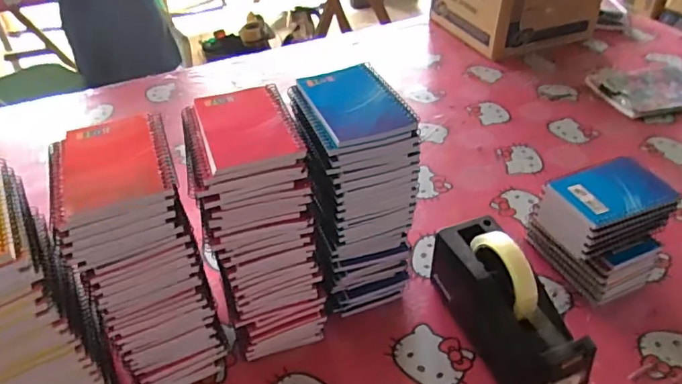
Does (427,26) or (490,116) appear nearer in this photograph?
(490,116)

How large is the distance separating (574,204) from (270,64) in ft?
2.686

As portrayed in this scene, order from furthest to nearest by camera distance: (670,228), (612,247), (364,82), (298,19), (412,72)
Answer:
(298,19) > (412,72) > (670,228) > (612,247) > (364,82)

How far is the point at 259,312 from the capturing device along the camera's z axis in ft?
1.748

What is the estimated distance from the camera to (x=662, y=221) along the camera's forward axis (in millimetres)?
607

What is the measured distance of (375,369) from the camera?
1.817 ft

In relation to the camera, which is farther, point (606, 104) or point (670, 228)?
point (606, 104)

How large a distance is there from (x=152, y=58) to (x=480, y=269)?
159.5 centimetres

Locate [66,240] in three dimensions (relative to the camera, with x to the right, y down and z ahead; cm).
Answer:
(-21.4, 3.8, 39.2)

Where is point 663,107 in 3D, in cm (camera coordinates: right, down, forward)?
(60.1, -15.7, 93.3)

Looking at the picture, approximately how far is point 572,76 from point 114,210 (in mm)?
974

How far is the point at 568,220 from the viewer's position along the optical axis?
1.943ft

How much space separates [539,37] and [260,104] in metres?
0.872

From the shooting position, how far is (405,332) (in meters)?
0.592

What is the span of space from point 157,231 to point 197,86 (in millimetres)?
705

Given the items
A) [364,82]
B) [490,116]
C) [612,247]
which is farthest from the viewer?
[490,116]

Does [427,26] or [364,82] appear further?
[427,26]

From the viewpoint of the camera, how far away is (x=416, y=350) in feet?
1.884

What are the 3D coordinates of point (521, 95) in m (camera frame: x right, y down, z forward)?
(0.365, -0.194, 1.011)

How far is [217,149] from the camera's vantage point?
1.458 ft

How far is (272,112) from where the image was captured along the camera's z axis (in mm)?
494

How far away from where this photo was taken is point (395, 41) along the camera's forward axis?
1.273m

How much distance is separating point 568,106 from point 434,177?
0.357 metres
